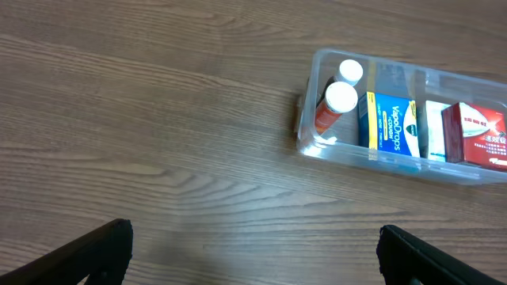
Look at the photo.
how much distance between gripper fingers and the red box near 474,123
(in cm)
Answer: Roughly 40.3 cm
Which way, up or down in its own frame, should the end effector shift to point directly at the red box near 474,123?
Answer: Down
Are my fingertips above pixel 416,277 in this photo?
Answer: Yes
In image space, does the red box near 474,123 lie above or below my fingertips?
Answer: Above
